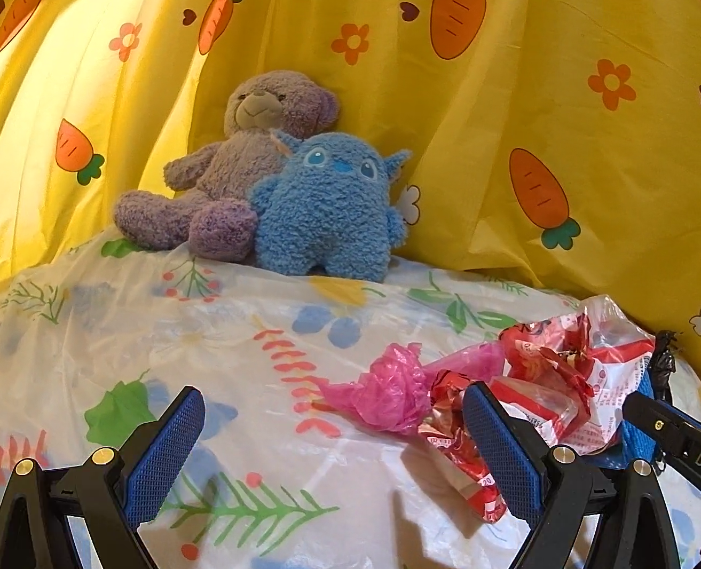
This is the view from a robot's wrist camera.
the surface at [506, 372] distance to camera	19.8 cm.
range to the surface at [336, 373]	25.4 cm.
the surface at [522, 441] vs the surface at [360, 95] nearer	The surface at [522, 441].
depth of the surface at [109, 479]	5.1 cm.
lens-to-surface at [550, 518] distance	4.5 cm.
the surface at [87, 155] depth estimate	42.7 cm.
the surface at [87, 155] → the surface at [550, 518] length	72.1 cm.
